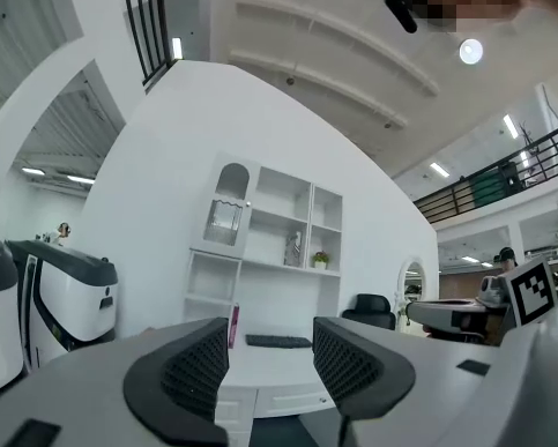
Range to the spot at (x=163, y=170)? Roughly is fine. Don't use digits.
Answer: one hundred thirty-four centimetres
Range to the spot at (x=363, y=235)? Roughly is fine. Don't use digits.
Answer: one hundred seventy-one centimetres
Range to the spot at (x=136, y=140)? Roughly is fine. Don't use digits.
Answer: one hundred thirty-six centimetres
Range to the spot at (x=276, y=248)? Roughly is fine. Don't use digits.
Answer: one hundred thirty-eight centimetres
